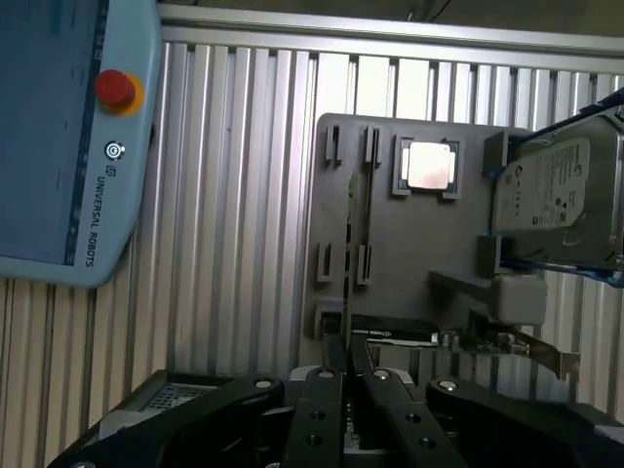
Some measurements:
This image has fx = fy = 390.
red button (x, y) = [115, 89]
